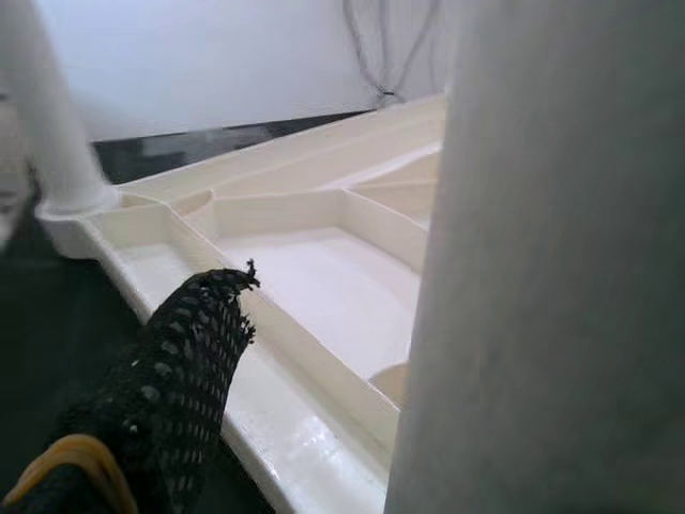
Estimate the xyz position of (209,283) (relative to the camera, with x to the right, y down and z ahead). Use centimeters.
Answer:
(-2.6, 0.6, 8.6)

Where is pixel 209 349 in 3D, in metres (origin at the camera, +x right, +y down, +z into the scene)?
(-0.023, 0.017, 0.074)

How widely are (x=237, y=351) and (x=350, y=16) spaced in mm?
695

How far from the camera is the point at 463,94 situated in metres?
0.064

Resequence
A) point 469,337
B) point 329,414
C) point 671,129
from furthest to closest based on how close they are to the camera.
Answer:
1. point 329,414
2. point 469,337
3. point 671,129

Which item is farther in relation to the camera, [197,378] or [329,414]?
[329,414]

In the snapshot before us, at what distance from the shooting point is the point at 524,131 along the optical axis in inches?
2.13

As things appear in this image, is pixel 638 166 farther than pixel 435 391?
No

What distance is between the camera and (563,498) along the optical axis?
6.6cm

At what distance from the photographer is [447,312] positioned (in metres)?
0.071

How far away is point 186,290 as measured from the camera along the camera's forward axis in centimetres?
8.2

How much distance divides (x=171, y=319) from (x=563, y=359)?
0.198 feet

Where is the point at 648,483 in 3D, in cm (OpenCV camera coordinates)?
(4.2, 3.2, 6.0)

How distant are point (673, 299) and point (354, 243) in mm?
230

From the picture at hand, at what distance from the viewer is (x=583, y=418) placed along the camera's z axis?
0.059 metres

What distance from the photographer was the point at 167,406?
0.060 m

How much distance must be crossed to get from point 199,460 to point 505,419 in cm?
4.9

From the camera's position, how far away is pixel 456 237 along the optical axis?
6.8 cm

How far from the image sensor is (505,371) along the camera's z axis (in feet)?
0.210

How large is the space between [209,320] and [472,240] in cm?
4.7

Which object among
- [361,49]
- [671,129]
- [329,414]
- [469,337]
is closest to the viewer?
[671,129]

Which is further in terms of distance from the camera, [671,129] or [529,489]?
[529,489]

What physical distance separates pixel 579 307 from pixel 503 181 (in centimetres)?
1.9
